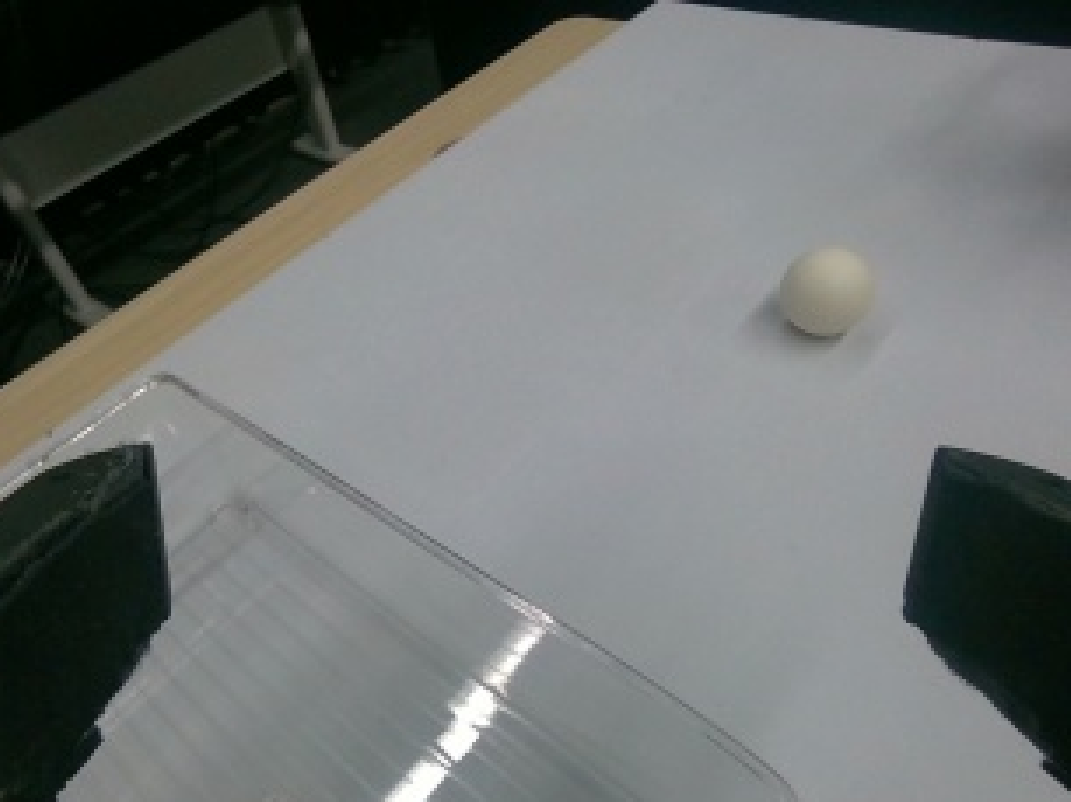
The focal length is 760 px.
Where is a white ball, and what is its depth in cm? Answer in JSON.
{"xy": [827, 292], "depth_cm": 33.5}
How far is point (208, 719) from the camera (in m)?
0.282
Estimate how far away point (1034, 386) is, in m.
0.321
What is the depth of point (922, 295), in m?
0.371
